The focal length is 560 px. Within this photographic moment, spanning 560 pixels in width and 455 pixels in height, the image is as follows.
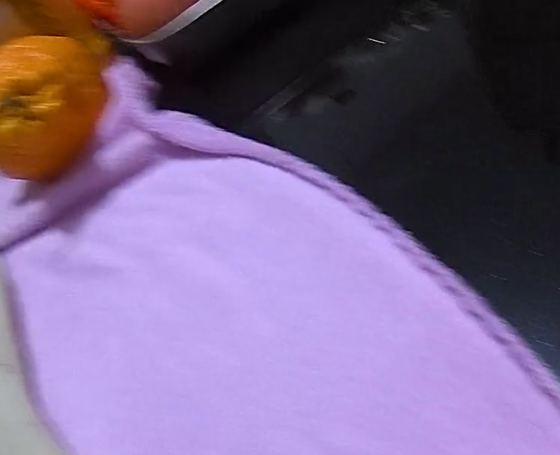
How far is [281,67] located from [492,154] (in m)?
0.15

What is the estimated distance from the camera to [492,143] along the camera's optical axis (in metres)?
0.23

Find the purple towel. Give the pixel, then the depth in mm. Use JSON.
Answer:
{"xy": [268, 316], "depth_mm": 225}

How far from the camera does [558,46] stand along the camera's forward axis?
25.7 centimetres

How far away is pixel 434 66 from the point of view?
0.28 metres

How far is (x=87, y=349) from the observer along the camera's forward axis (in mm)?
256

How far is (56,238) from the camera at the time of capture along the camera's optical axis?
1.063ft

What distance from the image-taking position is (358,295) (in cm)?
21.3

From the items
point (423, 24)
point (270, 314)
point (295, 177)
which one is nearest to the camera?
point (270, 314)

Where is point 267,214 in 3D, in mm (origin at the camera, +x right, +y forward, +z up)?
(-6, 259, 6)

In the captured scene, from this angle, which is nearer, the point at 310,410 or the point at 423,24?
the point at 310,410

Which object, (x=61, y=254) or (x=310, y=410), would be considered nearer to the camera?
(x=310, y=410)

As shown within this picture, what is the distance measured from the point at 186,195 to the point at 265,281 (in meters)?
0.08

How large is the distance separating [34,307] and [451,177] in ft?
0.75

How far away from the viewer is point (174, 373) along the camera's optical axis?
22.6 cm

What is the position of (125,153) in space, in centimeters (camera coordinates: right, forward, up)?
(-8.8, 31.9, 4.5)

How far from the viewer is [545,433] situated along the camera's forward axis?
6.06 inches

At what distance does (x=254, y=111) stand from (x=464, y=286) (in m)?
0.17
